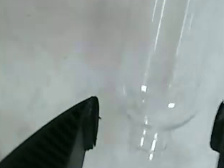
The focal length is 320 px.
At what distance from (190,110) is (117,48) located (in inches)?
2.22

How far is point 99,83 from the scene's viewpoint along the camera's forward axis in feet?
0.59

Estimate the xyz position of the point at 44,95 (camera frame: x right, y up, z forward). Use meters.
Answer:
(-0.037, -0.006, 0.178)

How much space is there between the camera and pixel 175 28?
0.588 feet

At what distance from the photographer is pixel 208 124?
19.0cm

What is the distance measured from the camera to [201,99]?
0.614ft

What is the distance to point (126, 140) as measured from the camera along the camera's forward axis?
7.35 inches

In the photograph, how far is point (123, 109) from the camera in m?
0.18

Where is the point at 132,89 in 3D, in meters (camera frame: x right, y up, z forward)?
(0.012, -0.003, 0.183)

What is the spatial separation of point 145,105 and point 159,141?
0.02 m

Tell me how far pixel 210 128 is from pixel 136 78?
5.4 cm

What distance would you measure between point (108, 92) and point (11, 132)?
0.06m

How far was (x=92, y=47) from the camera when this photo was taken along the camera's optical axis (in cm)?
17.7

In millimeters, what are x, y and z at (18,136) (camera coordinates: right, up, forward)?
(-51, -29, 181)

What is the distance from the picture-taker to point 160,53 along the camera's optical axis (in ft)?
0.59

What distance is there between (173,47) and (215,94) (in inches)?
1.48

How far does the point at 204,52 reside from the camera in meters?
0.18

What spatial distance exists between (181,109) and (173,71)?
2.3 centimetres
